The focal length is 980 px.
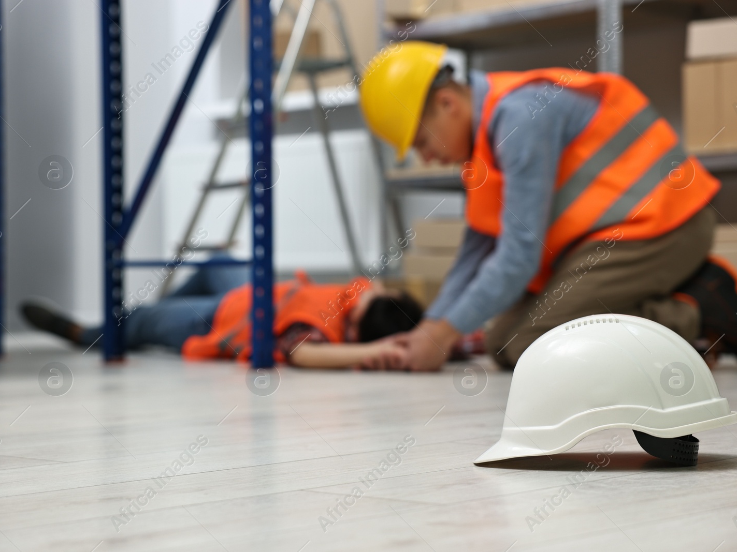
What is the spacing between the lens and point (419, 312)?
9.36 feet

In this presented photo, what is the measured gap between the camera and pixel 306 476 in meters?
1.05

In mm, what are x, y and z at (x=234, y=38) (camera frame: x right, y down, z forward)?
(-652, -1162, 4784)

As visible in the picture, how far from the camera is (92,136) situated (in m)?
5.13

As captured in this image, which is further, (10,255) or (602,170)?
(10,255)

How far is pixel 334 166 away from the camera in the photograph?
4.02 metres

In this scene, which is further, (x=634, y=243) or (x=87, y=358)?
(x=87, y=358)

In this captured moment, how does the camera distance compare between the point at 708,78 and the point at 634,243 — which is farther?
the point at 708,78

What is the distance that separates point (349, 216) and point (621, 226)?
6.57 ft

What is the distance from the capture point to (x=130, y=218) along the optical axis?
9.65ft

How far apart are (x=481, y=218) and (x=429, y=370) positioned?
1.35ft

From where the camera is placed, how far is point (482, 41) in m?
3.94

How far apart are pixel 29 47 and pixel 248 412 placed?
4.10 meters

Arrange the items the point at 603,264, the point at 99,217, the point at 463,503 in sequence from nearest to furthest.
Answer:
1. the point at 463,503
2. the point at 603,264
3. the point at 99,217

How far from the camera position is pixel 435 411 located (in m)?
1.65

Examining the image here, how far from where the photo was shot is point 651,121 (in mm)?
2443

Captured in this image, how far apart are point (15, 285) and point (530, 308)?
3.52 m

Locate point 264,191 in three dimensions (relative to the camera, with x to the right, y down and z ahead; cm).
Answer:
(-27, -22, 252)

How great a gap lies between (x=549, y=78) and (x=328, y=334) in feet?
3.00

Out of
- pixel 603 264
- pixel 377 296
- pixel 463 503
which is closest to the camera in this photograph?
pixel 463 503

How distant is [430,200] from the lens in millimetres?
4321

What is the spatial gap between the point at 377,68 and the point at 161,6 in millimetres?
2675

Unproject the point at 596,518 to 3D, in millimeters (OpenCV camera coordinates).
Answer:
(190, 203, 819)
